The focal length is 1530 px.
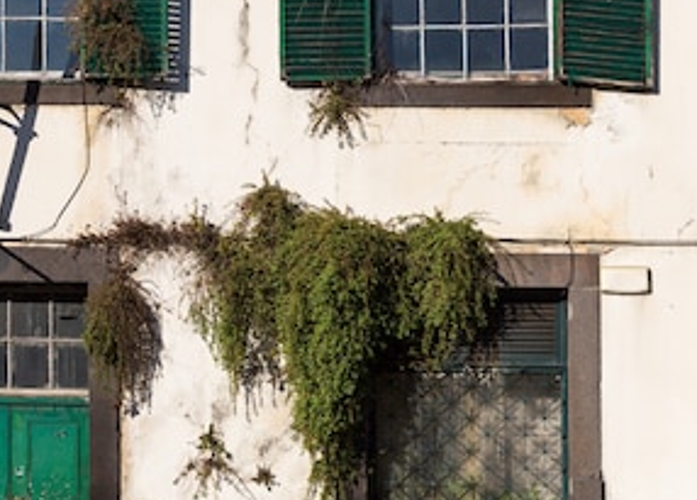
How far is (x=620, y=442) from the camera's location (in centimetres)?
929

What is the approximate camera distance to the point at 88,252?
31.1 ft

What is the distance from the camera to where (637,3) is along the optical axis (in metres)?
9.21

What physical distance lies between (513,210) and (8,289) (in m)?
3.19

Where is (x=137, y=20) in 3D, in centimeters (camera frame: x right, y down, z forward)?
(-128, -139, 933)

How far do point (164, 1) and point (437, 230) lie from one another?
2177 mm

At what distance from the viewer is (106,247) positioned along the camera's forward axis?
9.48 metres

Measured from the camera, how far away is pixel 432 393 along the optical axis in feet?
31.4

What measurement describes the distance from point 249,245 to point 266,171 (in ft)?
1.55

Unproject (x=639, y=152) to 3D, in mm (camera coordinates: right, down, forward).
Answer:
(1774, -593, 9275)

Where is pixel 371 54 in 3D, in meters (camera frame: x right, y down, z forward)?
(0.14, -1.19, 9.32)

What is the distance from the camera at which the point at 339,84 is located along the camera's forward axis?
934cm

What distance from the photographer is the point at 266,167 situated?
31.0 ft

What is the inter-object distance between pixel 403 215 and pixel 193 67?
1581 mm

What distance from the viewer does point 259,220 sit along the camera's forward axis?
936 cm

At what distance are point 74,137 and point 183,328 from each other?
4.43 feet

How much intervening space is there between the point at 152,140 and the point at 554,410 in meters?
2.99

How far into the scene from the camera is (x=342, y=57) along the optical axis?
930 centimetres
